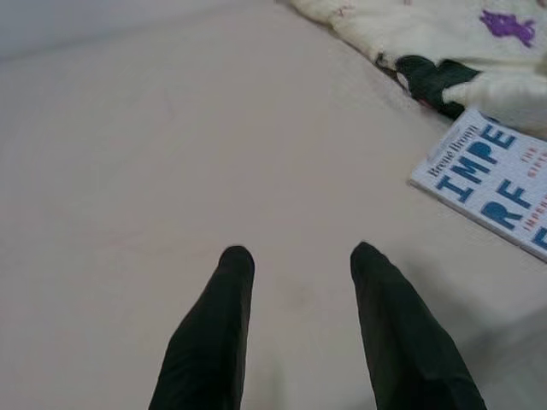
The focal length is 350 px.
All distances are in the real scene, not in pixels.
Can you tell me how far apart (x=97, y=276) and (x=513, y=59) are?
665 millimetres

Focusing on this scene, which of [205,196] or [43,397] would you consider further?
[205,196]

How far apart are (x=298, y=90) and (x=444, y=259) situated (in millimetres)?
362

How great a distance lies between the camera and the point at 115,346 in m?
0.350

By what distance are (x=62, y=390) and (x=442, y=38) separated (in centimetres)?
69.6

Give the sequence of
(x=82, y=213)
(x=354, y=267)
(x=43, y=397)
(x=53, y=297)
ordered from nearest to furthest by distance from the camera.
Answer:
(x=354, y=267), (x=43, y=397), (x=53, y=297), (x=82, y=213)

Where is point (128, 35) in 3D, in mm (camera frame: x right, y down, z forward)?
(-337, -386, 792)

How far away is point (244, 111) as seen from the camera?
0.568 meters

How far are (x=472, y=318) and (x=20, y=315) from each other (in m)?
0.474

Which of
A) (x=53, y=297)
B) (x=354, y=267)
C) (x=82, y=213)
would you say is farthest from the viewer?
(x=82, y=213)

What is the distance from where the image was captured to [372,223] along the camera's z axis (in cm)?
41.9

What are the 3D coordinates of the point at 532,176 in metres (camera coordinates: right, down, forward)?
(0.310, -0.034, 0.419)

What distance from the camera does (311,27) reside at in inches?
28.76

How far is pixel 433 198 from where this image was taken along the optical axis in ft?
1.430

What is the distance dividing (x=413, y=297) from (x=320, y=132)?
466 mm

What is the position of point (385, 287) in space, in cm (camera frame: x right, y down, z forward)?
(2.5, 1.9, 8.0)

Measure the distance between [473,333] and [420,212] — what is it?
0.144 m

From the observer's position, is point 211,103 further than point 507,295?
Yes

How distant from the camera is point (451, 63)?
532 mm

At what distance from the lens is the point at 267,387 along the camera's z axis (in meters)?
0.322

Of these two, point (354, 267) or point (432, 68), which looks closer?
point (354, 267)

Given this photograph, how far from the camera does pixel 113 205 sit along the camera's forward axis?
460 mm

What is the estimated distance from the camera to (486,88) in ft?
1.510
